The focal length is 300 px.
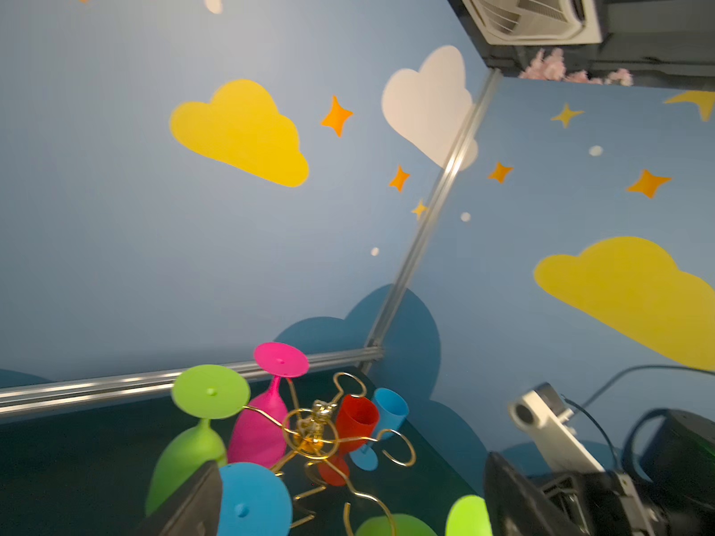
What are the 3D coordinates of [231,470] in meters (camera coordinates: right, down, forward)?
(-0.104, 0.156, 0.232)

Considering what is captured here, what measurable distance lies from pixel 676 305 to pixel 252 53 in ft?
2.85

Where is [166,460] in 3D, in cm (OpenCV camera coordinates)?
(-20.6, 19.3, 30.2)

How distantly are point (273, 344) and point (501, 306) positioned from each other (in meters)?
0.63

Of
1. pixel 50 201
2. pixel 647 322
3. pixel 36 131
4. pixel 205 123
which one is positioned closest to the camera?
pixel 36 131

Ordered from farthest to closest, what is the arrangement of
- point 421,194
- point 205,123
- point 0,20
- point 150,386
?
1. point 421,194
2. point 150,386
3. point 205,123
4. point 0,20

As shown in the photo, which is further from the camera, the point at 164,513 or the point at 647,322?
the point at 647,322

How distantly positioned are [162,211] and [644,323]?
0.93 metres

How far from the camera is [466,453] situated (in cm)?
81.6

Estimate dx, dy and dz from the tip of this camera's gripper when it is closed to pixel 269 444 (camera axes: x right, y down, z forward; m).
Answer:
(-0.115, 0.161, 0.293)

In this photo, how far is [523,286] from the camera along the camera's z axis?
774 mm

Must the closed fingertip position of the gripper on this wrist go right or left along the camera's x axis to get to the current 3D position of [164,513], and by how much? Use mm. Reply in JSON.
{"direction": "left", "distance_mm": 42}

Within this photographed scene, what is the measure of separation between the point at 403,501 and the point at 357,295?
19.78 inches

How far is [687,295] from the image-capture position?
23.17 inches

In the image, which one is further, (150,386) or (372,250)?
(372,250)

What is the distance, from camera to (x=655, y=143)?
2.136ft

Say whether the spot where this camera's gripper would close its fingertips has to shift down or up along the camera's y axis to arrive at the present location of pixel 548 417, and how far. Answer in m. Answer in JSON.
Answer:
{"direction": "down", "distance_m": 0.081}

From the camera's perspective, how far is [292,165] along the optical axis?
60.4 centimetres

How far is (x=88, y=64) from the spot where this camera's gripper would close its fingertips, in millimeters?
519

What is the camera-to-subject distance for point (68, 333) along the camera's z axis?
1.526 ft

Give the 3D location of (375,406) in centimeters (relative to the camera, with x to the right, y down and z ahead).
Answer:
(3.7, 27.1, 60.7)

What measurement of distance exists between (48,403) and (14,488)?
10.7 centimetres

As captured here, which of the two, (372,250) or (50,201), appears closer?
(50,201)

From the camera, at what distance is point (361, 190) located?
74.8 cm

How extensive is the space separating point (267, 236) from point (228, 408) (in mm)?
395

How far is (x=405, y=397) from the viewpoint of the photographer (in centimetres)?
96.2

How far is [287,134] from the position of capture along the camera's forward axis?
572 millimetres
